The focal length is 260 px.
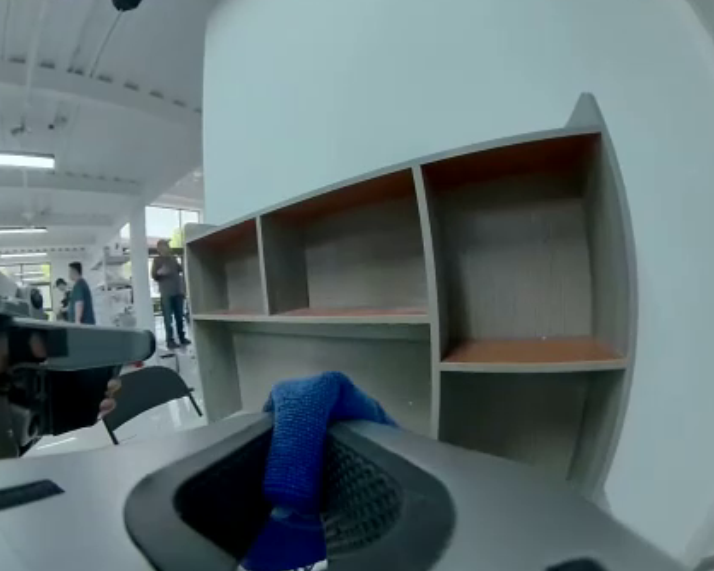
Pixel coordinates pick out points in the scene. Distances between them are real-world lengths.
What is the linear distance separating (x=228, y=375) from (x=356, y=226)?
0.593 metres

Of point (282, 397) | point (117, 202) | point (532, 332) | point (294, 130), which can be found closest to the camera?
point (282, 397)

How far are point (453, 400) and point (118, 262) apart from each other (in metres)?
4.855

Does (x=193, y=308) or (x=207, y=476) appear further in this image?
(x=193, y=308)

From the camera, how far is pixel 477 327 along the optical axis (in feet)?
1.498

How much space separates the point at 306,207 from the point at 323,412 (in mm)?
441

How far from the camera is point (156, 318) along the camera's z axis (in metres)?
3.339

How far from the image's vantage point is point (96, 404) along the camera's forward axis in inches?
4.93

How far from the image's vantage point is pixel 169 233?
10.945ft

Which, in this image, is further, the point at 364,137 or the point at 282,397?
the point at 364,137

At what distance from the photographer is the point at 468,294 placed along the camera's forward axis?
459 mm

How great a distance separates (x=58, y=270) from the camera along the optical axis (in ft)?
8.706

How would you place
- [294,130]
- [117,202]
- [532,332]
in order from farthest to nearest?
[117,202] > [294,130] > [532,332]

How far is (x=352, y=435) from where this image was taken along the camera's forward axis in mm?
86

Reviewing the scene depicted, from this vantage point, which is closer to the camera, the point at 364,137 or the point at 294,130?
the point at 364,137

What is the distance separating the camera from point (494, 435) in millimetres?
441

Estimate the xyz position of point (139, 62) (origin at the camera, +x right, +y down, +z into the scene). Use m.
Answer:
(-1.494, -1.681, 1.081)

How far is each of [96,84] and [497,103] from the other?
2.562 m

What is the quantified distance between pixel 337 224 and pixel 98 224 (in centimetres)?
486.2

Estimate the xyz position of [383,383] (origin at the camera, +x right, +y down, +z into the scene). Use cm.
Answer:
(6.0, 20.7, 53.7)

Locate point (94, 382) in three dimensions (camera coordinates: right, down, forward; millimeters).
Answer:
(-188, 75, 123)

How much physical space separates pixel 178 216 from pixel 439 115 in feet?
13.749

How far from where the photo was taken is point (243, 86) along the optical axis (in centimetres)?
64.4
